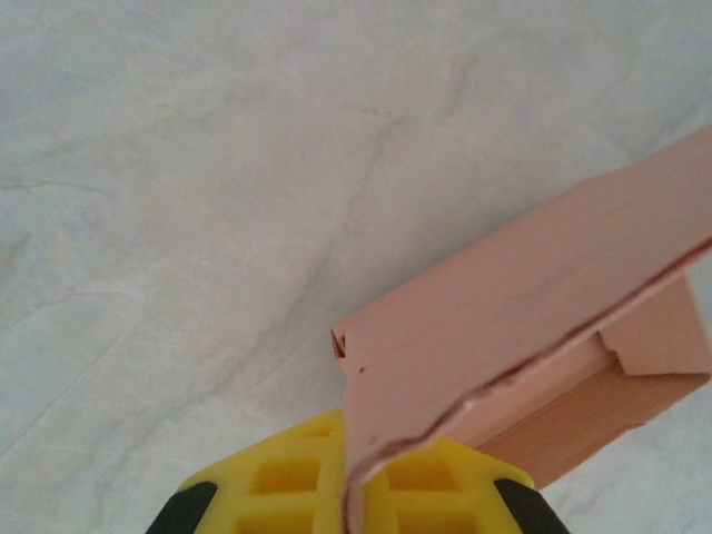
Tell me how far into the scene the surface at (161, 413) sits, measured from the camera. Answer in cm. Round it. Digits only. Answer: 22
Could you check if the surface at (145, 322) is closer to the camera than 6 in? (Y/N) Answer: N
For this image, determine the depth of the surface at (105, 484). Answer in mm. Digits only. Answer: 216
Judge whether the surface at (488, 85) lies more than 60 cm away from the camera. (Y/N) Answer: N
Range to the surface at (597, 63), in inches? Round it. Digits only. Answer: 10
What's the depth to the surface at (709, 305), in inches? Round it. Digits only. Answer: 10
